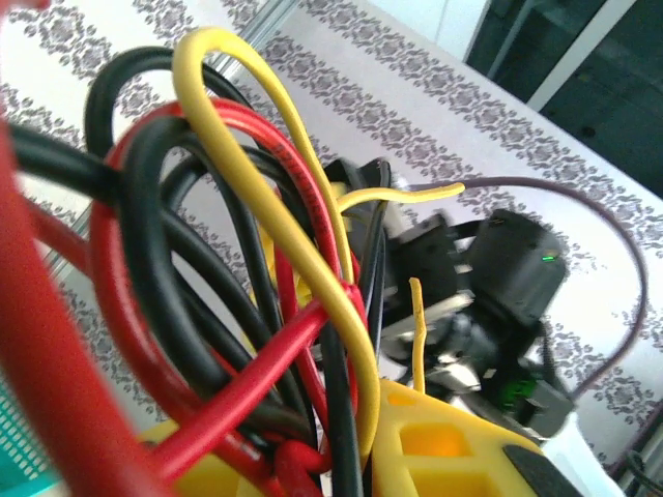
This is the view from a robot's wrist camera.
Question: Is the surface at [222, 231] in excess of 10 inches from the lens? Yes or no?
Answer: yes

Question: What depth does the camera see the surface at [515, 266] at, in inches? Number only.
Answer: 10.3

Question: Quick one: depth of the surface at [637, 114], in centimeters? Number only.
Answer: 245.9

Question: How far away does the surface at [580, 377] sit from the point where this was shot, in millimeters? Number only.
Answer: 702

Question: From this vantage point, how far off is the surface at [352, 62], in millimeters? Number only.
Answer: 801

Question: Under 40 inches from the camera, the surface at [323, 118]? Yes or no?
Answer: yes

